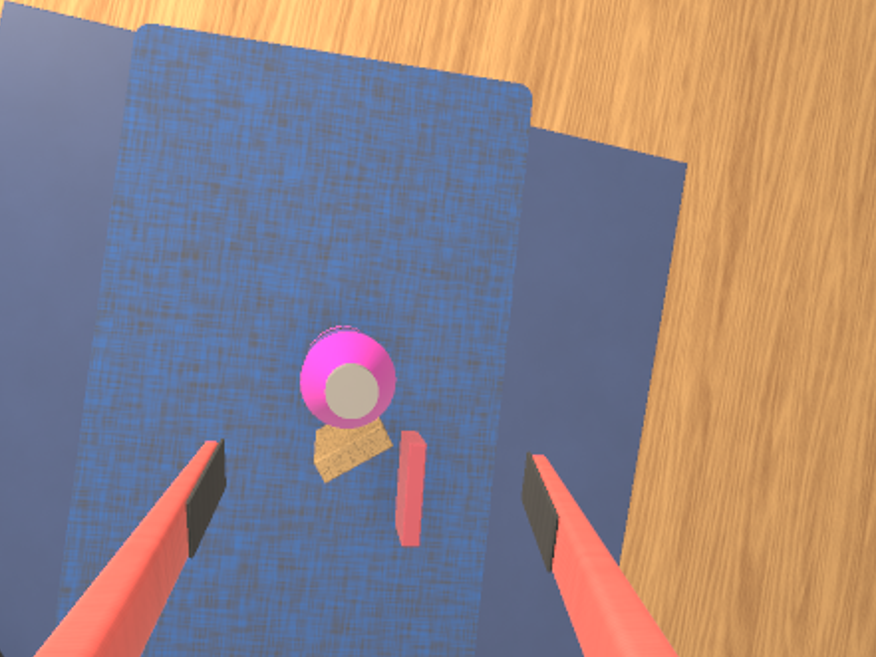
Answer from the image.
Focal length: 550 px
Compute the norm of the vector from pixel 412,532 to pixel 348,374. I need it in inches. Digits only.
7.1
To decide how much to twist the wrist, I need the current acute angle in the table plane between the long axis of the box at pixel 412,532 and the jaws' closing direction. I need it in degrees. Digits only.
88
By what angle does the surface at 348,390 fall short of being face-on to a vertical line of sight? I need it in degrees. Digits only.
0
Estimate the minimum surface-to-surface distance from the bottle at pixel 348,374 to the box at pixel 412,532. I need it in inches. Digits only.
1.8
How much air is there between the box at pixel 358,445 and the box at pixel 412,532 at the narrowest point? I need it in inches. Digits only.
0.8
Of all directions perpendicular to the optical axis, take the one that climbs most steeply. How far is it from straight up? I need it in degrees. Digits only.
78
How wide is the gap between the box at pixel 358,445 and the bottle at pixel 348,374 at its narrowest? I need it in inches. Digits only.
0.3
